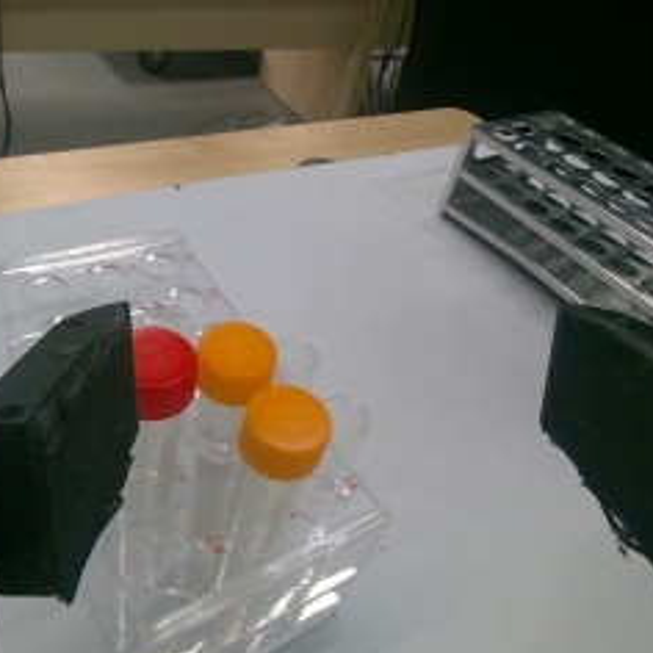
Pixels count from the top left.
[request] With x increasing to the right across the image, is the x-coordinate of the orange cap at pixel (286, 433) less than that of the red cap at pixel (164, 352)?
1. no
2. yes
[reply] 1
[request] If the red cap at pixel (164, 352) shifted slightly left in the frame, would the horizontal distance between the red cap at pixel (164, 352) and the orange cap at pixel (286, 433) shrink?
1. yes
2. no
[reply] 2
